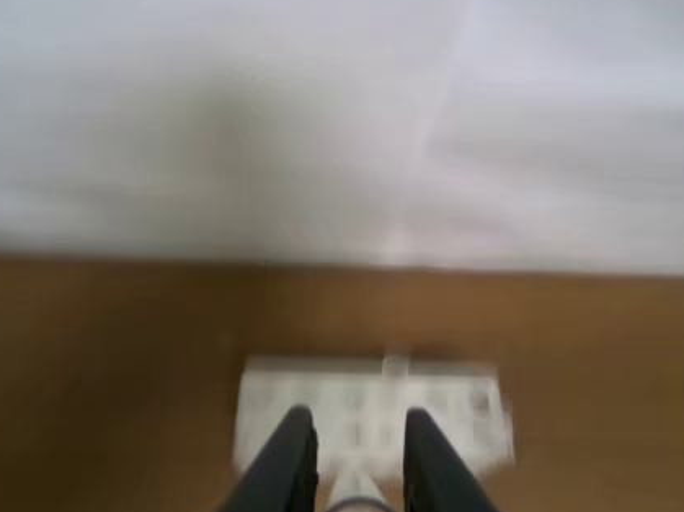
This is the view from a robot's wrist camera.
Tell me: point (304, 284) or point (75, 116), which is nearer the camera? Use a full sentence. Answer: Of the two, point (304, 284) and point (75, 116), the one nearest the camera is point (75, 116).
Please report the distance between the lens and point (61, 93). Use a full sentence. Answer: Point (61, 93) sits 35.5 centimeters from the camera.
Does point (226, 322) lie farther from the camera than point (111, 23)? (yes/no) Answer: yes
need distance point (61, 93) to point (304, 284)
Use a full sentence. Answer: Taking depth into account, point (61, 93) and point (304, 284) are 24.3 centimeters apart.
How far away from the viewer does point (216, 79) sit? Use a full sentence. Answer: The range from the camera to point (216, 79) is 34.2 centimeters.
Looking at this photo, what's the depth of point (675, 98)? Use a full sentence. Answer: The distance from the camera to point (675, 98) is 35.0 centimeters.
